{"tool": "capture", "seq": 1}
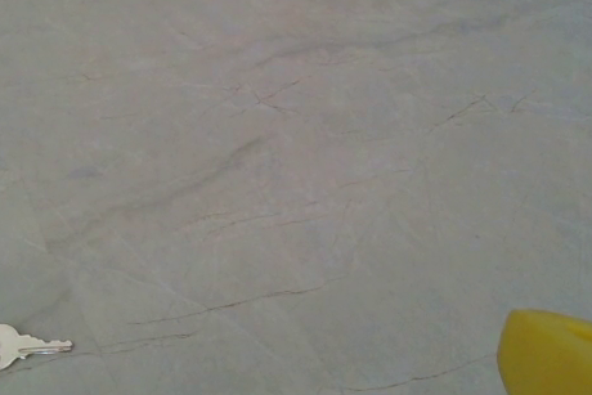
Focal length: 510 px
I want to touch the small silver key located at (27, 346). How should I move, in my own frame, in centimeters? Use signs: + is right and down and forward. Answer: -7, +6, +5
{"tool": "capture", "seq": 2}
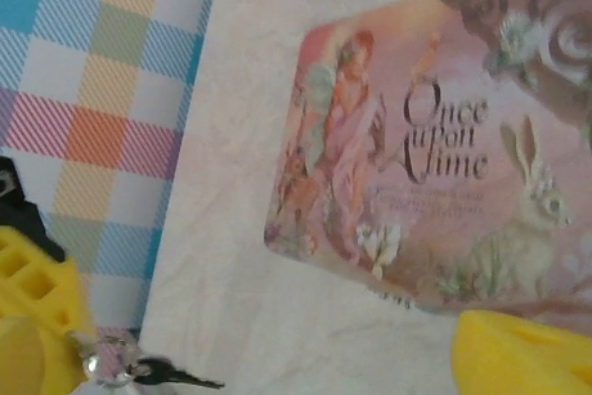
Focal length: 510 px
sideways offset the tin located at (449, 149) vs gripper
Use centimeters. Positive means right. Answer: +11
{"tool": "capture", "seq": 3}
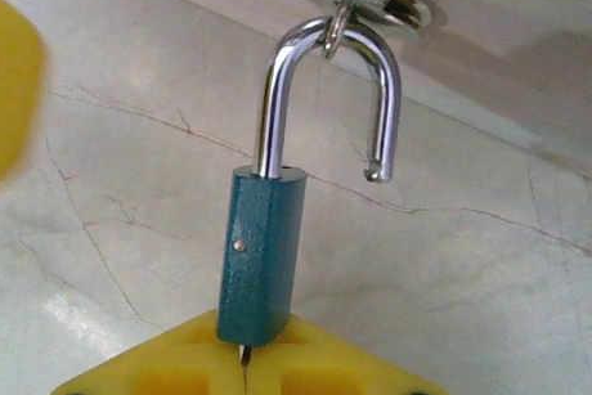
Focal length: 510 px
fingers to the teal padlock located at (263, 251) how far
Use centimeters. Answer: 3
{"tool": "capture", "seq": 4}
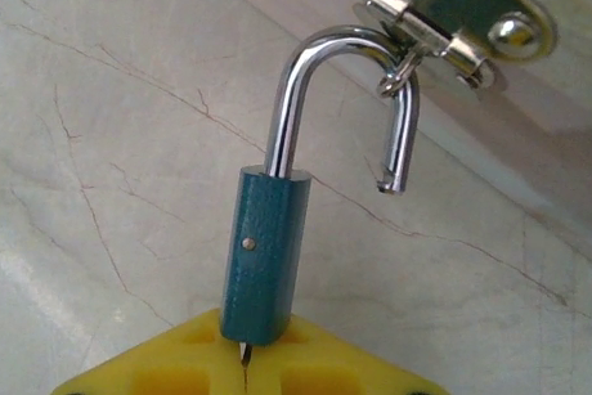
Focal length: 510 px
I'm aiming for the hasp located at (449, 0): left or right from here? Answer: right
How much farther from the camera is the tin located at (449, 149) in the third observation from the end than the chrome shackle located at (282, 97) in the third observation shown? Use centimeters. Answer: 19
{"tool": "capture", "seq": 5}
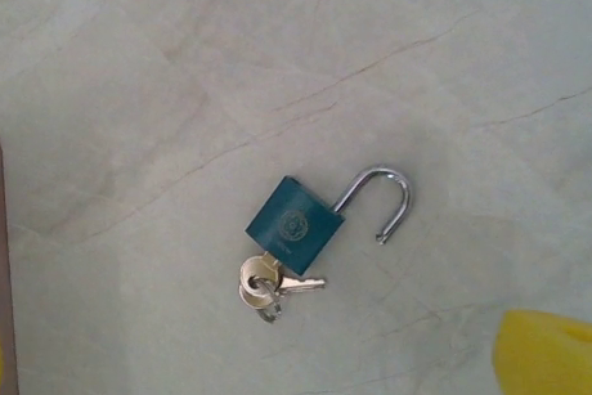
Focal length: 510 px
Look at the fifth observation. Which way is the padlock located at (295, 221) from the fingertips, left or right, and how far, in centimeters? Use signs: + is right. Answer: +2
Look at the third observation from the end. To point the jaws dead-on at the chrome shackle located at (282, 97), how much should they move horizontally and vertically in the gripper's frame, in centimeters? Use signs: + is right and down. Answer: +0, -5
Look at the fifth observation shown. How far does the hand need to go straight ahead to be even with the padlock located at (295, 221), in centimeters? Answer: 7
